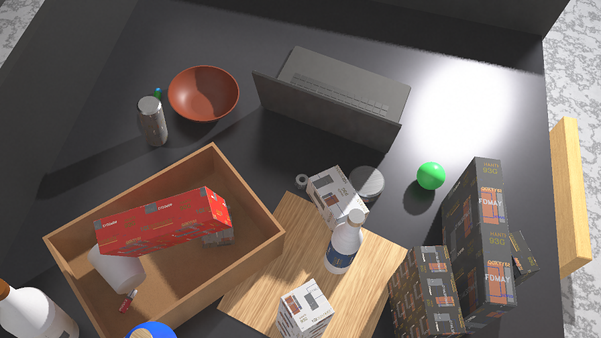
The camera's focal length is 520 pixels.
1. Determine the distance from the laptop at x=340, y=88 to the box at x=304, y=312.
Approx. 67.2 cm.
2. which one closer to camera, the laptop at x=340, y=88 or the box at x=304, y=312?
The box.
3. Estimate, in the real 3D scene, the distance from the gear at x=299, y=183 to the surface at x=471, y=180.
Approx. 38.0 cm.
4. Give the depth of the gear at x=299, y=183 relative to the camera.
Approx. 120.2 cm.
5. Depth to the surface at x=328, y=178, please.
Approx. 116.4 cm.
